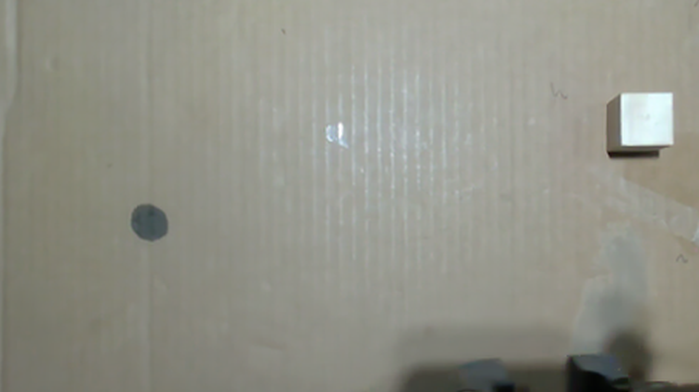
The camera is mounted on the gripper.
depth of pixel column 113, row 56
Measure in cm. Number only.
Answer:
43.7
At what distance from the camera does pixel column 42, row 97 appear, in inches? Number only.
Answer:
17.3
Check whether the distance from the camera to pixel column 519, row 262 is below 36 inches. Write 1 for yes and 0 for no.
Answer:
1
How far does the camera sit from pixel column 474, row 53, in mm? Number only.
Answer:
422
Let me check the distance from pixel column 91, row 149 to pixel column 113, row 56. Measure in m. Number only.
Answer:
0.058
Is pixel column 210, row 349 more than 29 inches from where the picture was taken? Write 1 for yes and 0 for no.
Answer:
0
